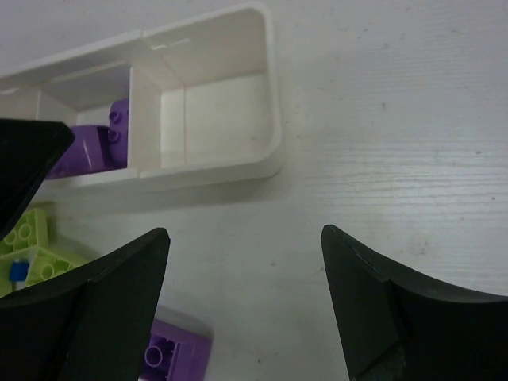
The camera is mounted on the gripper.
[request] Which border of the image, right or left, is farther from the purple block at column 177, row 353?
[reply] right
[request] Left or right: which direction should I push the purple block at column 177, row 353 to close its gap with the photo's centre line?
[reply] right
